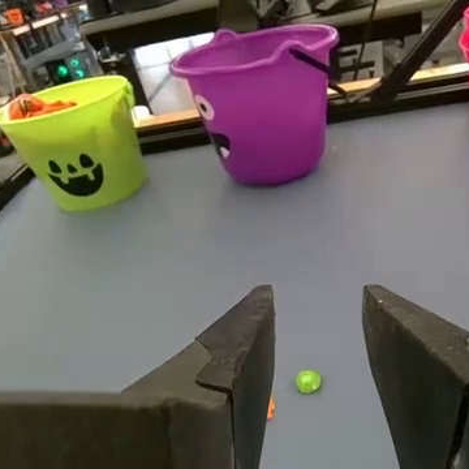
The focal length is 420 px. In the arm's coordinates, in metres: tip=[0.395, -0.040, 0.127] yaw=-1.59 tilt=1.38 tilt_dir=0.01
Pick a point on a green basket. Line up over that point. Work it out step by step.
Green basket: pixel (77, 138)
Spot straight below the gripper: below the image
Error right in the image ≈ -0.225 m
Error up in the image ≈ 0.338 m
Image right, in the arm's axes = (cos(yaw), sin(yaw)) = (cos(-1.59), sin(-1.59)) = (-0.019, -1.000)
Image up, in the arm's axes = (-sin(yaw), cos(yaw)) = (1.000, -0.019)
Move = error right × image right + error up × image up = -0.225 × (-0.019, -1.000) + 0.338 × (1.000, -0.019) = (0.342, 0.219) m
Goal = tip + move = (0.395, -0.040) + (0.342, 0.219) = (0.737, 0.179) m
Distance to move = √(0.342² + 0.219²) = 0.406 m
Lined up before moving (within 0.02 m)? 0.406 ≥ 0.02, so no
